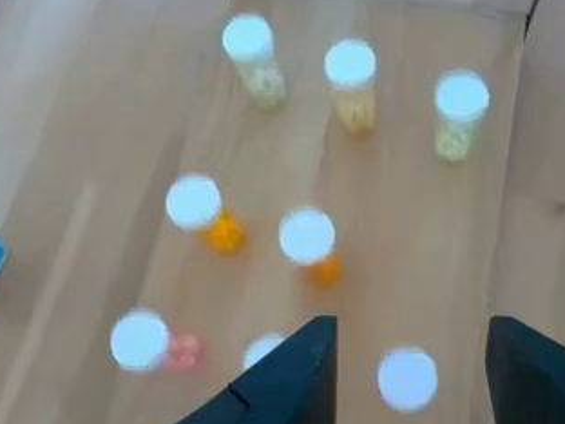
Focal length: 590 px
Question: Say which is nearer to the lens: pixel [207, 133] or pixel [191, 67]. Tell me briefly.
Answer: That would be pixel [207, 133].

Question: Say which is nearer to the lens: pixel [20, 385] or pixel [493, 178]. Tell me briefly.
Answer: That would be pixel [493, 178].

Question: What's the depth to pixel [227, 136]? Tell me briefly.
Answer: It's 38.1 cm away.

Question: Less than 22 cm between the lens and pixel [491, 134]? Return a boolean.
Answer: False

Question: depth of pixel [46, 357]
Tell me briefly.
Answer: Depth: 40.1 cm.

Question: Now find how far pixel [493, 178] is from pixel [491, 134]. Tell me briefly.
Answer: Close to 2.9 cm.

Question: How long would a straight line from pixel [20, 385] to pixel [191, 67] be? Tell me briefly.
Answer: I'd say 25.1 cm.

